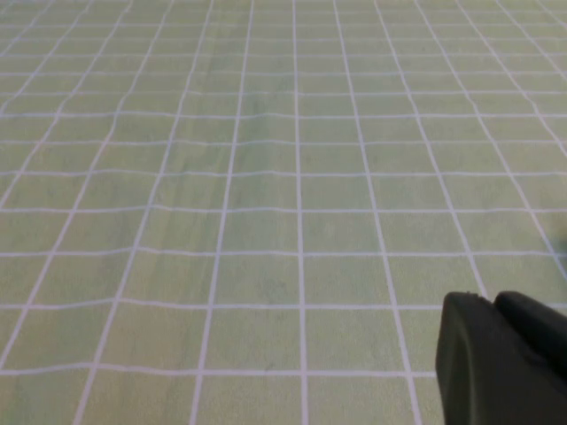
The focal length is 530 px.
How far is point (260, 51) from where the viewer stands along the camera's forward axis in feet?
1.748

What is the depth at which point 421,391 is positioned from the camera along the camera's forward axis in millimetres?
242

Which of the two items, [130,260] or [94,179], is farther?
[94,179]

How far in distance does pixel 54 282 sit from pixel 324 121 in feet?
0.775

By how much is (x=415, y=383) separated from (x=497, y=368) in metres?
0.175

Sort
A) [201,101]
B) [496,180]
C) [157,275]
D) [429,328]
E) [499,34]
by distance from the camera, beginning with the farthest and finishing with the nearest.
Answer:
[499,34] > [201,101] > [496,180] > [157,275] > [429,328]

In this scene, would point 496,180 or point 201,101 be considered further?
point 201,101

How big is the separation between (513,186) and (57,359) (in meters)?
0.295

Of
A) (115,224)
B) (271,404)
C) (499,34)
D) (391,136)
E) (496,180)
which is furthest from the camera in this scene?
(499,34)

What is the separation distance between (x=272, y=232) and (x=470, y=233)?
11.9 centimetres

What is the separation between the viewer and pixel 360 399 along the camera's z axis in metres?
0.239

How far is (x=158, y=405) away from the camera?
0.239m

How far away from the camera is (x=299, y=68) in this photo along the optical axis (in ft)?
1.651

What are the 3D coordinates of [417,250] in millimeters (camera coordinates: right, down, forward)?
(80, 18, 313)

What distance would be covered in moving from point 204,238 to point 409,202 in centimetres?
13.4

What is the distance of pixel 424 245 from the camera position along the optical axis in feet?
1.036

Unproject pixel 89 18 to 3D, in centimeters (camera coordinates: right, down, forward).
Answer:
(-21.5, -22.8, 60.8)

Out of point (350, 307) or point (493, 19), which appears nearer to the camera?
point (350, 307)

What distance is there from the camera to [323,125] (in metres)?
0.424

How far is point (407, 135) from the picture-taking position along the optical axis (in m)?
0.410

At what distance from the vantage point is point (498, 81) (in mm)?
477

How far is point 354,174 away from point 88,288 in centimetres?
18.8

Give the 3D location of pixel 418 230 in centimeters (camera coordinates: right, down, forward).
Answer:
(8.4, 0.6, 32.6)
